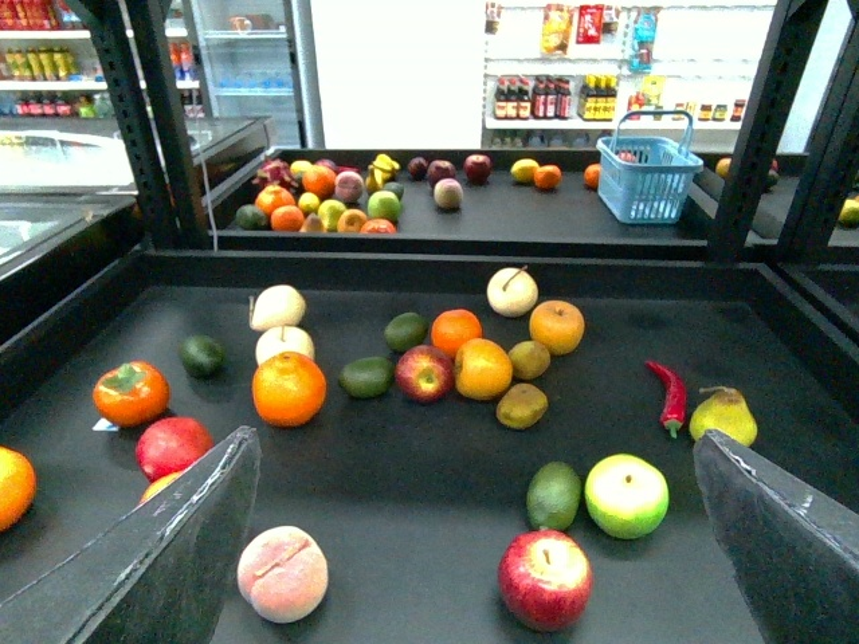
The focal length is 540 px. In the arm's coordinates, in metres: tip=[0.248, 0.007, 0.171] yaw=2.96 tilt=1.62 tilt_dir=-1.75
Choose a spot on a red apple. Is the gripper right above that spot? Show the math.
Red apple: at (544, 569)
Spot straight below the gripper: below the picture
Offset right in the picture: about 0.082 m
Offset up in the picture: about 0.242 m
Picture right, in the arm's axes = (cos(yaw), sin(yaw)) = (cos(2.96), sin(2.96)) = (-0.984, 0.181)
Picture up, in the arm's axes = (-sin(yaw), cos(yaw)) = (-0.181, -0.984)
Move = offset right * picture right + offset up * picture up = 0.082 * (-0.984, 0.181) + 0.242 * (-0.181, -0.984) = (-0.124, -0.223) m
Target = tip + move = (0.248, 0.007) + (-0.124, -0.223) = (0.124, -0.216) m
Distance to move = sqrt((-0.124)^2 + (-0.223)^2) = 0.255 m
Lined up (within 0.02 m)? 0.255 >= 0.02, so no
